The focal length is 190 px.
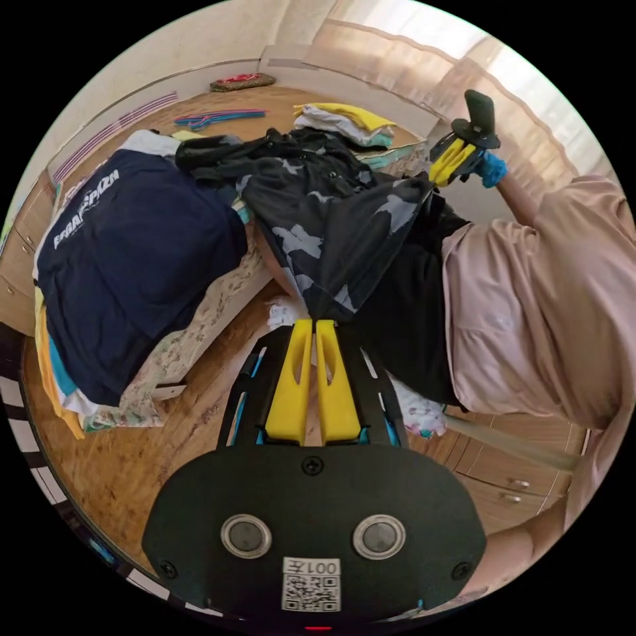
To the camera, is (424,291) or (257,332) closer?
(424,291)

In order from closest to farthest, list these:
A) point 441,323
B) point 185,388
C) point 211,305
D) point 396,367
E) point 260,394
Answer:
point 260,394, point 441,323, point 396,367, point 211,305, point 185,388

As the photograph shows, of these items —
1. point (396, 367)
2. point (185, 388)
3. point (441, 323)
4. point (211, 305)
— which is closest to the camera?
point (441, 323)

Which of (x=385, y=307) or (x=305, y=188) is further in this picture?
(x=305, y=188)

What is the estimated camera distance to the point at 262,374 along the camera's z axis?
81 mm

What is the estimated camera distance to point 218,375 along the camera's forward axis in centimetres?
73.7

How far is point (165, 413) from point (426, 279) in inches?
43.29

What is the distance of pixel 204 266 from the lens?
0.297 meters

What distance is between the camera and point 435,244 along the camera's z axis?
296 millimetres

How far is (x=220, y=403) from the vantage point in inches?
27.88

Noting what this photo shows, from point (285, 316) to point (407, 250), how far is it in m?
0.273

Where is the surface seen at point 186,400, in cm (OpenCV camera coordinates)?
(-61.9, 35.4, 67.9)

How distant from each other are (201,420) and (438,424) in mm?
896

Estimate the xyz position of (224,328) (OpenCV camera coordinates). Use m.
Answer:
(-0.451, 0.027, 0.797)

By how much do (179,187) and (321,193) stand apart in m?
0.305

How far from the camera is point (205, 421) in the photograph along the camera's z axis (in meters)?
0.673

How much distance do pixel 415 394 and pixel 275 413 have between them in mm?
373

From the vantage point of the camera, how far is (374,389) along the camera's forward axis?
0.250 feet

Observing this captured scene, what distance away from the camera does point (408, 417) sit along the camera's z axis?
0.340 metres

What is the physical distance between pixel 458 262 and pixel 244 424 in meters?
0.316

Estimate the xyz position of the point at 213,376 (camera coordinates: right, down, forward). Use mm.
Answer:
(-481, 238, 732)

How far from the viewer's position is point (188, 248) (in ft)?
0.852

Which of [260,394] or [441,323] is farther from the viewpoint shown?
[441,323]
